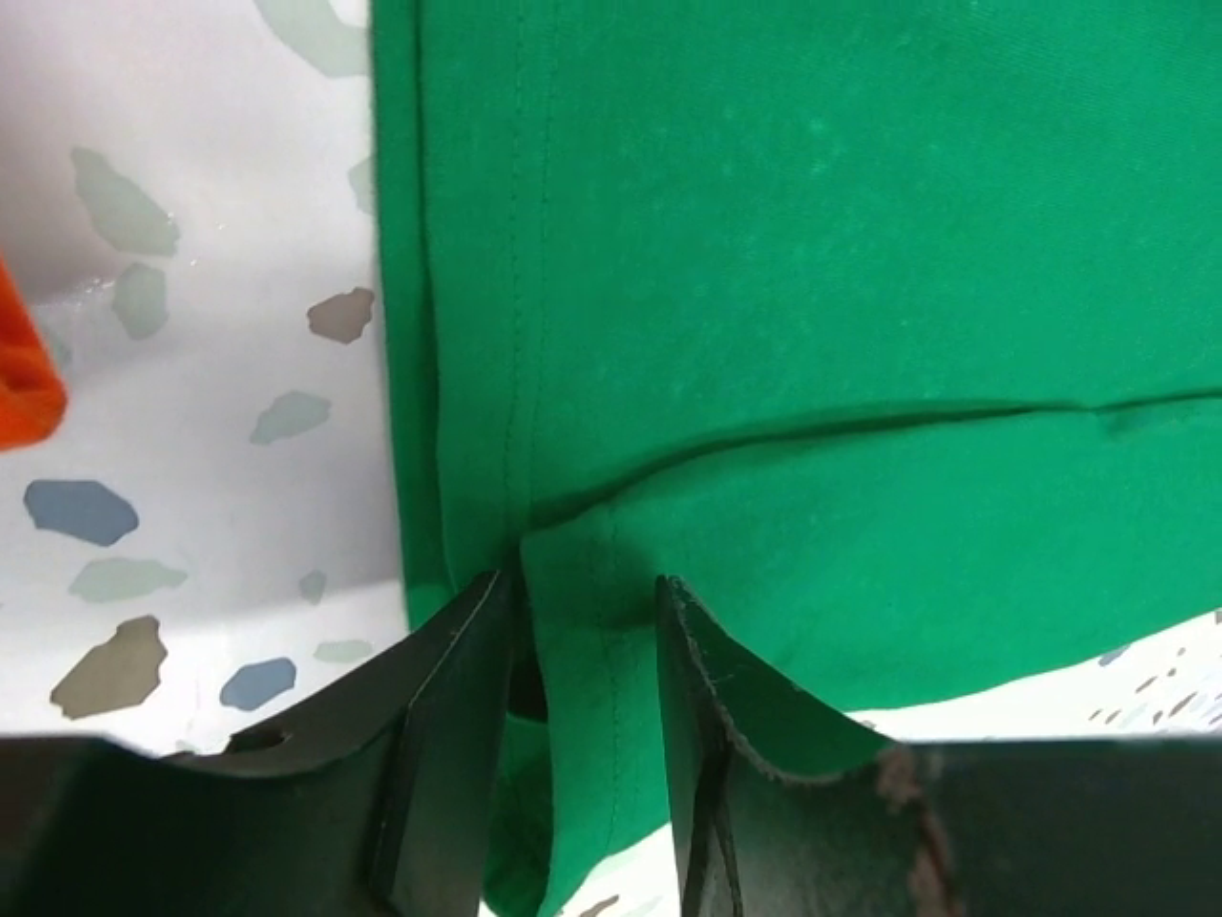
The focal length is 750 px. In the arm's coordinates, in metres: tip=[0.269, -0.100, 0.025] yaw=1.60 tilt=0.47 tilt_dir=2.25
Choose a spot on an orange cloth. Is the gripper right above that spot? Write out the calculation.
Orange cloth: at (31, 390)
Going straight down, the gripper lands at: (574, 572)
Gap right in the image: about -0.068 m
Gap up in the image: about 0.064 m
Image right, in the arm's axes = (cos(yaw), sin(yaw)) = (cos(1.60), sin(1.60)) = (-0.029, 1.000)
Image up, in the arm's axes = (-sin(yaw), cos(yaw)) = (-1.000, -0.029)
Move = gap right * image right + gap up * image up = -0.068 * (-0.029, 1.000) + 0.064 * (-1.000, -0.029) = (-0.062, -0.070) m
New position = tip + move = (0.269, -0.100) + (-0.062, -0.070) = (0.207, -0.170) m
Length of the move = sqrt((-0.062)^2 + (-0.070)^2) = 0.094 m
Lined up (within 0.02 m)? 0.094 >= 0.02, so no
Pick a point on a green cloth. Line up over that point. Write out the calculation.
Green cloth: at (799, 306)
Going straight down, the gripper lands at: (574, 572)
Gap right in the image: about 0.052 m
Gap up in the image: about 0.046 m
Image right, in the arm's axes = (cos(yaw), sin(yaw)) = (cos(1.60), sin(1.60)) = (-0.029, 1.000)
Image up, in the arm's axes = (-sin(yaw), cos(yaw)) = (-1.000, -0.029)
Move = gap right * image right + gap up * image up = 0.052 * (-0.029, 1.000) + 0.046 * (-1.000, -0.029) = (-0.048, 0.051) m
New position = tip + move = (0.269, -0.100) + (-0.048, 0.051) = (0.221, -0.049) m
Length of the move = sqrt((-0.048)^2 + 0.051^2) = 0.070 m
Lined up before moving (within 0.02 m)? 0.070 >= 0.02, so no
